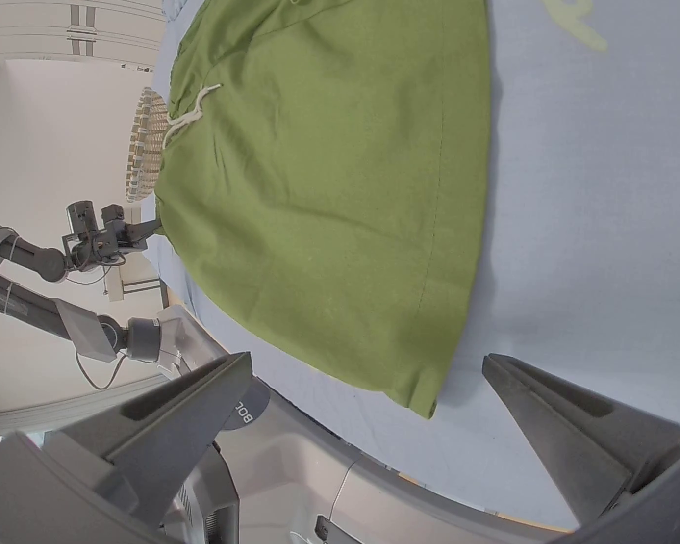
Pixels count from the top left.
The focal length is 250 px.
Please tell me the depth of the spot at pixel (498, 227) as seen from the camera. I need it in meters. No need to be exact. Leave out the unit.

0.08

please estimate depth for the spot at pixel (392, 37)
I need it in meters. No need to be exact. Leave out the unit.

0.09

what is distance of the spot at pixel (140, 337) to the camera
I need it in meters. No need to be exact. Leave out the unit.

0.43

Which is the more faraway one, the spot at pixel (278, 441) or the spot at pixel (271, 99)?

spot at pixel (278, 441)

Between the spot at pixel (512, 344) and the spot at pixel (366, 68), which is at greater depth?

spot at pixel (366, 68)

